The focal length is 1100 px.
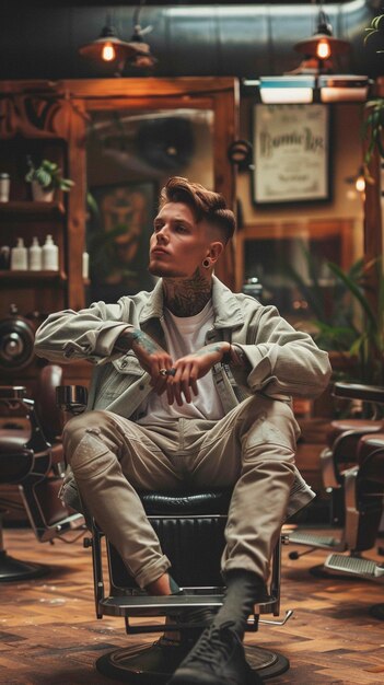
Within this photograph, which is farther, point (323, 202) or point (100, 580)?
point (323, 202)

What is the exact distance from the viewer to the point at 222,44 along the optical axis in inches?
239

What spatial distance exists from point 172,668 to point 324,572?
1.72 meters

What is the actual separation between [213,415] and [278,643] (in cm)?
69

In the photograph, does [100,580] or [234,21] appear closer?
[100,580]

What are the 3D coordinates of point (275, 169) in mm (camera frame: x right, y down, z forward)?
(544, -1134, 7172)

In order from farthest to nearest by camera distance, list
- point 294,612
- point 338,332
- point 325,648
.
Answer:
point 338,332 > point 294,612 > point 325,648

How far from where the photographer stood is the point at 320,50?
18.7 feet

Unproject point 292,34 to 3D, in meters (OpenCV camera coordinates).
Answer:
(0.56, -1.72, 6.12)

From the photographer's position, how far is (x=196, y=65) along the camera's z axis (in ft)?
20.0

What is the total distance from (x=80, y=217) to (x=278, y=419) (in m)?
3.89

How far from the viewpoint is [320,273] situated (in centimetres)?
702

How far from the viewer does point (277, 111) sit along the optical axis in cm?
701

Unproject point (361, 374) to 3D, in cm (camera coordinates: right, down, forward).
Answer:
(90, 17, 583)

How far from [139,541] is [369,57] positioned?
4372 millimetres

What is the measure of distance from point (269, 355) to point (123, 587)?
0.62 meters

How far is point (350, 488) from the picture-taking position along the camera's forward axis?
399 centimetres

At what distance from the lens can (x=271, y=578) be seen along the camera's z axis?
2.51 metres

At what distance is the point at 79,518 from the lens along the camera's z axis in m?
4.42

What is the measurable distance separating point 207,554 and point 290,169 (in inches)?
194

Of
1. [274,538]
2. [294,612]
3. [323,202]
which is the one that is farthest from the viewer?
[323,202]

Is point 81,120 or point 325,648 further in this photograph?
point 81,120

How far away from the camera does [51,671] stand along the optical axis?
258 cm
